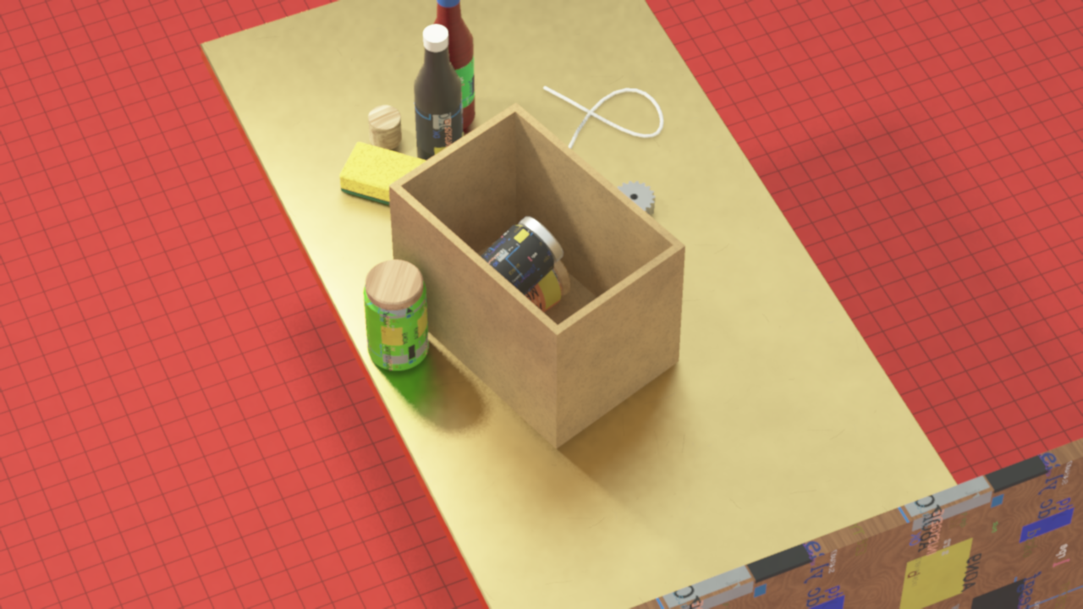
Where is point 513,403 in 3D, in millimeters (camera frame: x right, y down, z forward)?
(-34, 118, 3710)

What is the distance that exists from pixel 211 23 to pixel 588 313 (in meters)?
1.685

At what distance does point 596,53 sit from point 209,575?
93.9 centimetres

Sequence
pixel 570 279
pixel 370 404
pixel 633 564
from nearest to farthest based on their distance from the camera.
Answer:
1. pixel 633 564
2. pixel 570 279
3. pixel 370 404

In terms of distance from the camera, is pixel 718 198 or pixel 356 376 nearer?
pixel 718 198

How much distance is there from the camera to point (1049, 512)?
311.7 centimetres

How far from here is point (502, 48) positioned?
409.4 cm

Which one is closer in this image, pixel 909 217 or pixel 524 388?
pixel 524 388

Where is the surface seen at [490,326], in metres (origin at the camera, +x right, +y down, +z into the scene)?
(-0.060, 0.025, 3.642)

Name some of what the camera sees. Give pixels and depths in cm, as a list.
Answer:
- sponge (374, 172): 391.6 cm
- jar (525, 255): 366.9 cm

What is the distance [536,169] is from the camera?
3.766 m

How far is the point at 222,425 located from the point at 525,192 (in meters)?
0.893

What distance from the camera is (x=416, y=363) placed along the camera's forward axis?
12.313 ft

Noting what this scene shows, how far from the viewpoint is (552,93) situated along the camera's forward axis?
4040 mm

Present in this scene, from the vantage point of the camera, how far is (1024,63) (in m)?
4.984

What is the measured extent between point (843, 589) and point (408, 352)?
2.767ft

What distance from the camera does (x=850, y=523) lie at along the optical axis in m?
3.617

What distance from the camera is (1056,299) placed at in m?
4.677
